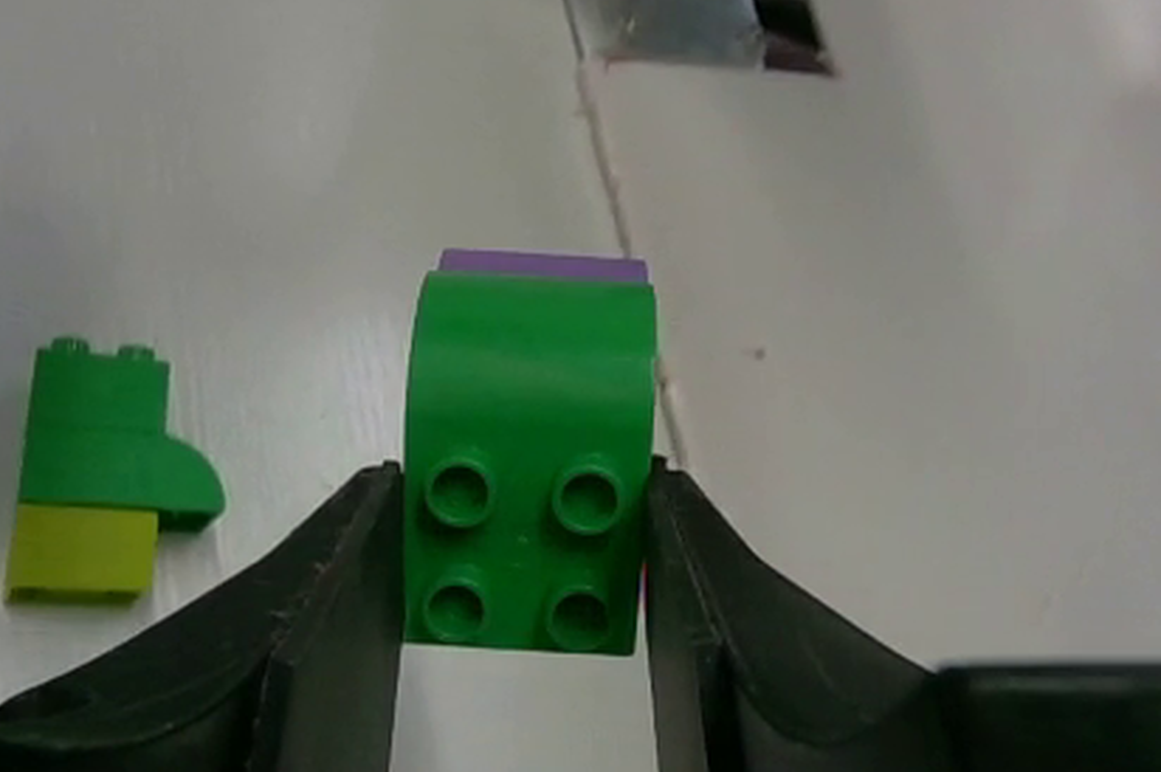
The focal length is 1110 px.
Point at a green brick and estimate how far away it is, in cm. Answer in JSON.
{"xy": [528, 367], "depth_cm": 14.1}
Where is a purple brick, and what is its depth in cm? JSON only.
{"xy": [460, 260], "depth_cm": 16.4}
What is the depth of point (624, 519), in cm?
14.2
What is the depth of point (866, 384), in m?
0.427
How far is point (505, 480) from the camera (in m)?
0.141
